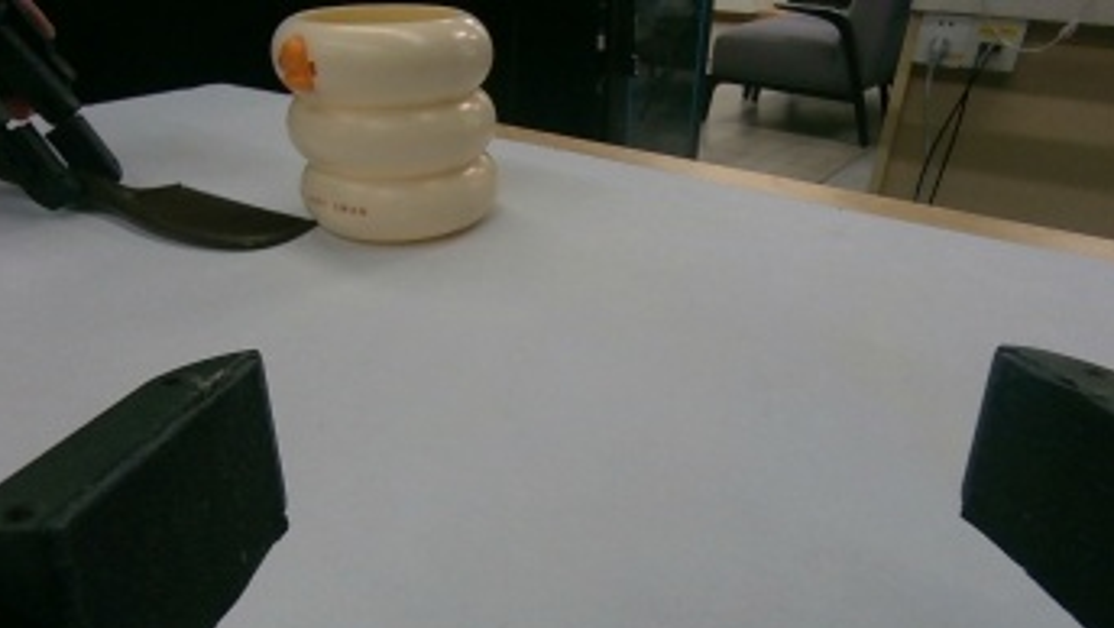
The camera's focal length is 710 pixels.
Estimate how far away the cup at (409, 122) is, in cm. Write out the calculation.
Real size ≈ 9.7 cm
Endpoints: (289, 128), (493, 118)
Size in the image = √((493 − 289)² + (128 − 118)²) = 204 px
Distance from the camera = focal length × real size / size in the image = 710 × 9.7 / 204 = 33.8 cm
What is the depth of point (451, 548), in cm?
18.4
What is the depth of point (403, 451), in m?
0.218
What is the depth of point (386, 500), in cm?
19.9
